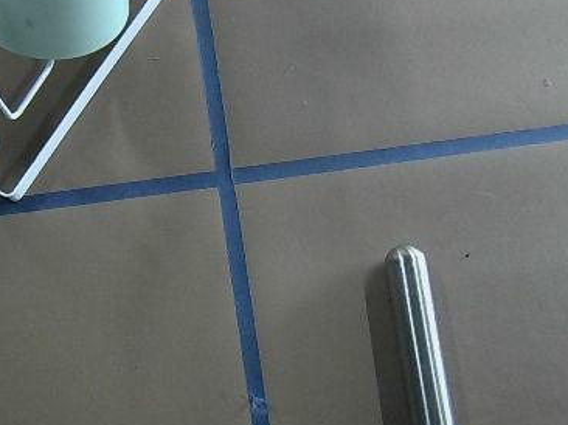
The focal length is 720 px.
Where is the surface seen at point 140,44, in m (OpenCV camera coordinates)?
(-0.087, -0.102, 0.443)

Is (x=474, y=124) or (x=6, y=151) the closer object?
(x=6, y=151)

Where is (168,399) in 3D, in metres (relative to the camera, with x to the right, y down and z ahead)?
(-0.066, 0.107, 0.405)

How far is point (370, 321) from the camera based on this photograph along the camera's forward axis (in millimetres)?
422

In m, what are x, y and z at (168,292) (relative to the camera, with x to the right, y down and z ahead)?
(-0.067, 0.047, 0.416)

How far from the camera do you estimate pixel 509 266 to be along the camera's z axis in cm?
43.6

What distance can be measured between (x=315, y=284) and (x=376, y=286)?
3.6 centimetres

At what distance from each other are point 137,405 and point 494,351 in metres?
0.210

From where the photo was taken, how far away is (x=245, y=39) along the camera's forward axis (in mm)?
449

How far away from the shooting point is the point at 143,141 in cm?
43.2

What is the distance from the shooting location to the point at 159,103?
0.437 metres

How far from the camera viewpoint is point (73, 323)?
408 millimetres

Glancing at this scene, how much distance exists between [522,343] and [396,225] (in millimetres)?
101

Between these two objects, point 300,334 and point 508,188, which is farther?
point 508,188

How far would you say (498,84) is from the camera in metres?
0.457

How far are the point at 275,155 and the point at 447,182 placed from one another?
4.15 inches

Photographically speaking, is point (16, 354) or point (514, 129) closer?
point (16, 354)

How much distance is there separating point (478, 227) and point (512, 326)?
62mm

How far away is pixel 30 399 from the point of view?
0.399m

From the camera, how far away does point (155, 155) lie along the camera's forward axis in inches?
16.96

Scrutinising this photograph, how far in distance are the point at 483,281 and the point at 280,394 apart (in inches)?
5.45
